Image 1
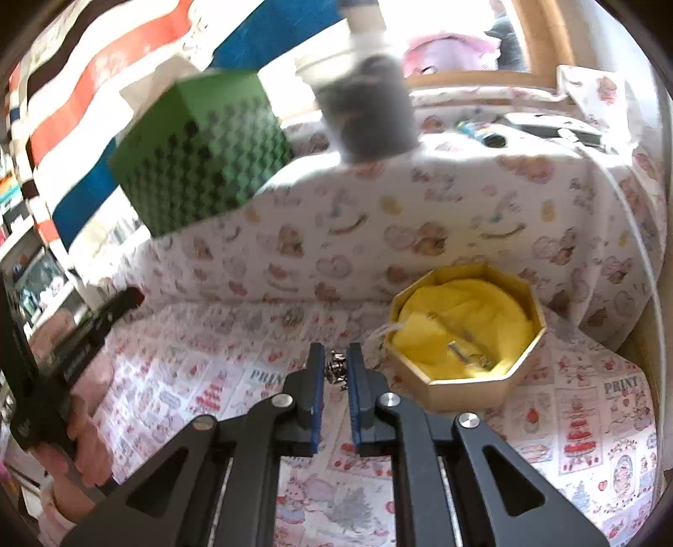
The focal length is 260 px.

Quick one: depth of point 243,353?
27.1 cm

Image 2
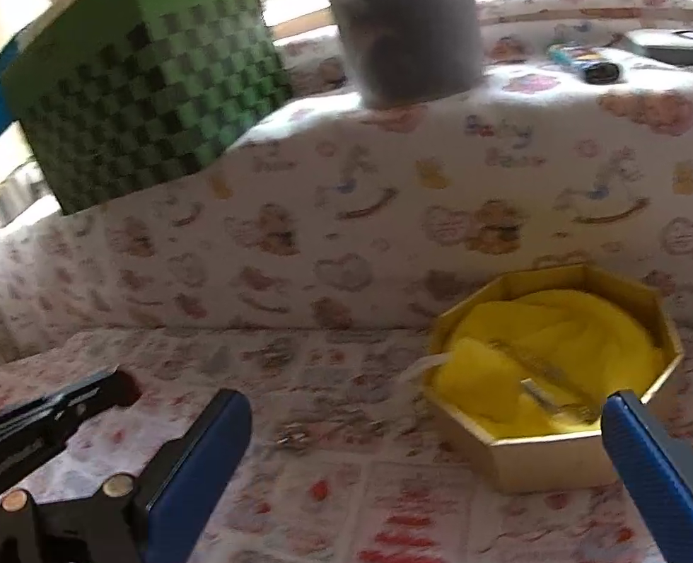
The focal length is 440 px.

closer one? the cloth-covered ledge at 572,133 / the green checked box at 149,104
The cloth-covered ledge

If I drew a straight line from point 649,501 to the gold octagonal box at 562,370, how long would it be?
14.0 cm

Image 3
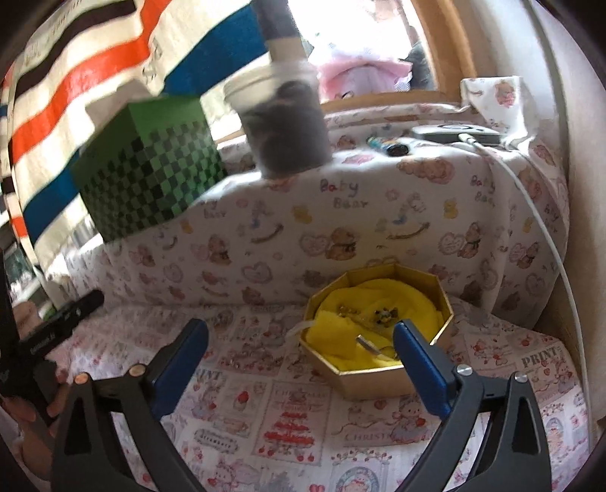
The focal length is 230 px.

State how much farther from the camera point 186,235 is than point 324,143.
3.9 cm

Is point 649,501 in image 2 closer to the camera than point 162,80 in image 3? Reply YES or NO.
YES

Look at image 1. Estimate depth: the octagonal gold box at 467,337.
18.4 cm

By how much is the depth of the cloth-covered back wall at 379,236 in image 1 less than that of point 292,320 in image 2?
10.2 cm

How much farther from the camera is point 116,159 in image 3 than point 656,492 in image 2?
10.5 cm

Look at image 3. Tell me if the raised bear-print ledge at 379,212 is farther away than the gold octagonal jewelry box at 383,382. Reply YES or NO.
YES

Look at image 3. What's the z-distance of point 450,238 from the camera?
17.9 cm

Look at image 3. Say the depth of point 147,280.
30.3 cm

